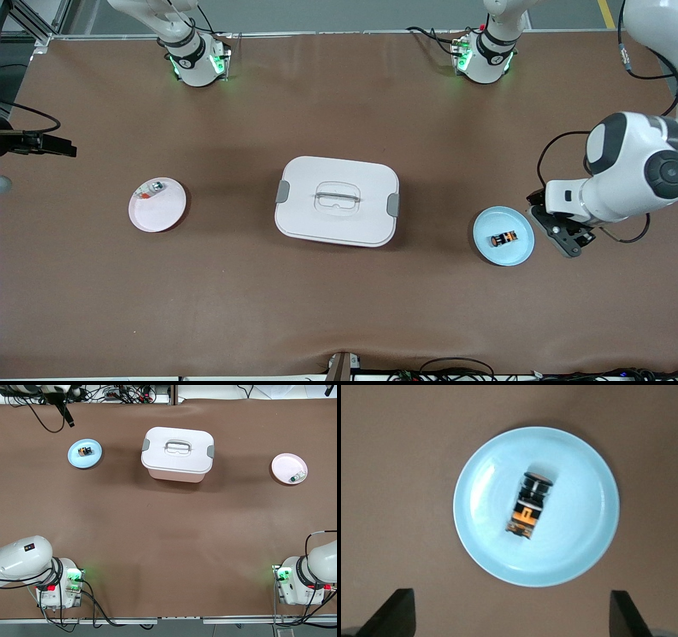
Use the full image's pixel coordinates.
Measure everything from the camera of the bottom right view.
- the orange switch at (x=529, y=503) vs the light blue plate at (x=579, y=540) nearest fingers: the orange switch
